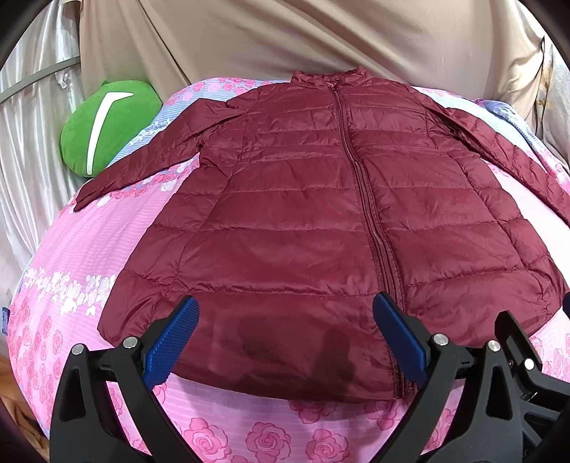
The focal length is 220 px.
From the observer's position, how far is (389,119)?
34.0cm

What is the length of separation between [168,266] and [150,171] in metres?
0.288

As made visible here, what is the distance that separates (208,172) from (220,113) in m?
0.200

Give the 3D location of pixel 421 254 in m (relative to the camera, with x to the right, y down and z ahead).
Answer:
(0.120, 0.016, 0.163)

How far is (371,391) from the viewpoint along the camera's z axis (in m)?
0.104

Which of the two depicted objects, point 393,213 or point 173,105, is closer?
point 393,213

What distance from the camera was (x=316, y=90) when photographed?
1.378ft

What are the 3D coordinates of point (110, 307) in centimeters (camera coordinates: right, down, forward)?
(-17.7, 7.2, 16.3)

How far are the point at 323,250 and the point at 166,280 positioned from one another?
0.490 feet

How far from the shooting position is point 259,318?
0.149 m

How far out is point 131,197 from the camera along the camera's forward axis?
33.1 centimetres

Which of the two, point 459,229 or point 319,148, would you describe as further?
point 319,148

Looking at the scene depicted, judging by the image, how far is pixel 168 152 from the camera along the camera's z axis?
38.5 centimetres

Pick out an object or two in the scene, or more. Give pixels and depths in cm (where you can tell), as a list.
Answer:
- pink rose-print bedspread (249, 434)
- dark red quilted puffer jacket (320, 213): 22.0 cm
- green plush cushion (110, 124)

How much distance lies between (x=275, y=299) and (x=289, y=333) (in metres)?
0.029

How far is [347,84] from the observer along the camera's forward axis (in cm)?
41.3

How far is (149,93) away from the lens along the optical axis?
0.436m

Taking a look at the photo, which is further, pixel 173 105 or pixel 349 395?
pixel 173 105
